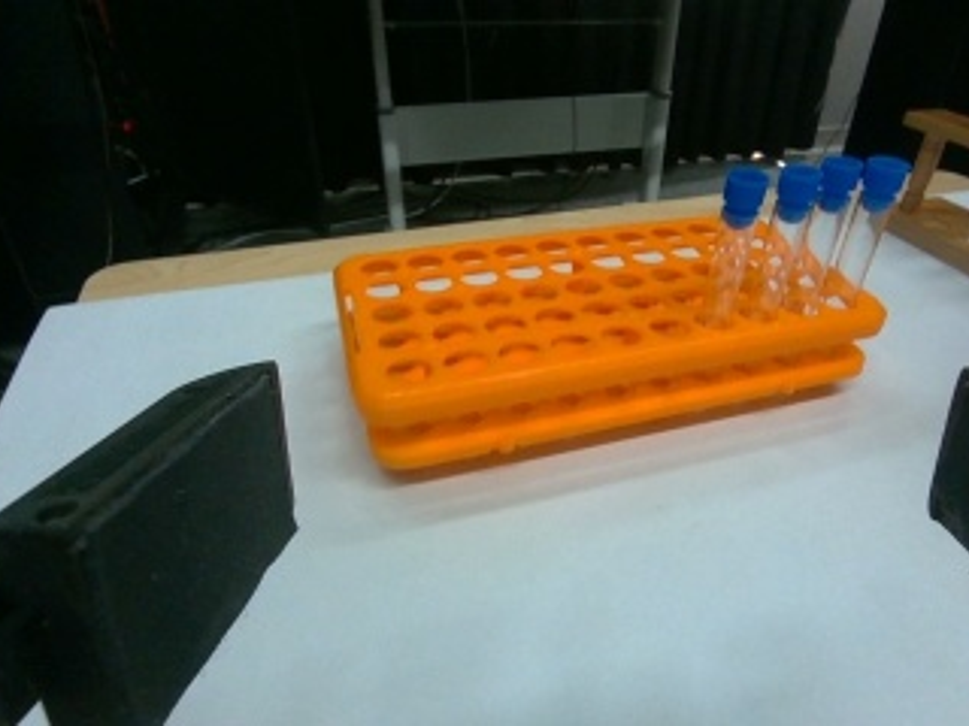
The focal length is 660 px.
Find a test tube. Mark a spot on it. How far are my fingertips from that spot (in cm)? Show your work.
Where the fingertips would meet: at (604, 408), depth ≈ 11.4 cm
Test tube: at (885, 167), depth ≈ 26.8 cm
Forward = object depth − fingertip depth = 26.8 − 11.4 = 15.4 cm
Right of the fingertips ≈ 12.9 cm
Down from the fingertips ≈ -8.8 cm
Straight-line distance = √(forward² + right² + down²) = √(15.4² + 12.9² + (-8.8)²) = 21.9 cm
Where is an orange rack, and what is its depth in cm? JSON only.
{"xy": [528, 340], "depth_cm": 27.6}
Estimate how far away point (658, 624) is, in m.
0.222
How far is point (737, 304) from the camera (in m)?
0.293
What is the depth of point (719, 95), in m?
2.433
